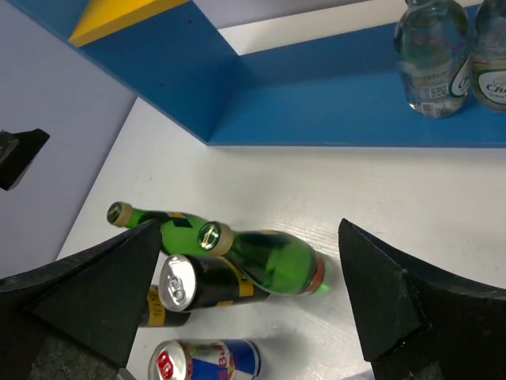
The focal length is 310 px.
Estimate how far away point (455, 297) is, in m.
0.06
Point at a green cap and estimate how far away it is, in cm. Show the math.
Position in the image: (215, 237)
Opposite edges: (202, 228), (231, 247)
Span in pixels = sqrt((231 - 202)^2 + (247 - 228)^2) = 35 px
True span ≈ 2.9 cm
Depth = focal length * true span / span in pixels = 310 * 2.9 / 35 = 25.7 cm
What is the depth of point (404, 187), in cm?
36.7
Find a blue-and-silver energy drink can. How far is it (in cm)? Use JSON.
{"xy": [227, 359], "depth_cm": 33.1}
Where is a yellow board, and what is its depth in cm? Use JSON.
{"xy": [104, 17], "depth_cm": 33.8}
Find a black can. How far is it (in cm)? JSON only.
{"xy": [202, 281], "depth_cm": 30.2}
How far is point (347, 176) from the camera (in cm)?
41.2
